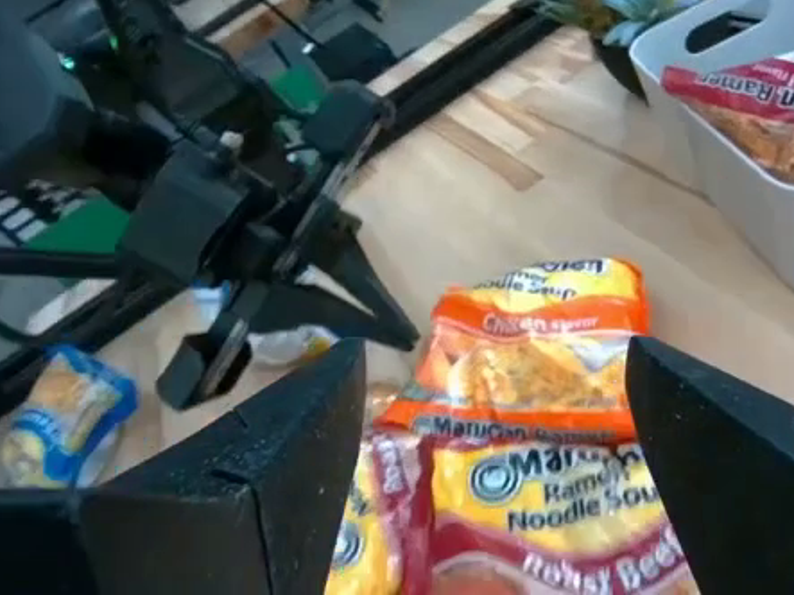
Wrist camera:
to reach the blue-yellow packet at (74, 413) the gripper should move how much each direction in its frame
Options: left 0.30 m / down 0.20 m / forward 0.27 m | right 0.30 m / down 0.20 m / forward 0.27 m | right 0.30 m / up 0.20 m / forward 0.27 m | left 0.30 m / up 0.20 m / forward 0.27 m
left 0.30 m / down 0.20 m / forward 0.27 m
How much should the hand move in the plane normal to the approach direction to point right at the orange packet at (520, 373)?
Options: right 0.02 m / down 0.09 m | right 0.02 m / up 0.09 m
right 0.02 m / down 0.09 m
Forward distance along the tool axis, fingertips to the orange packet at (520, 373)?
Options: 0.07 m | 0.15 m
0.15 m
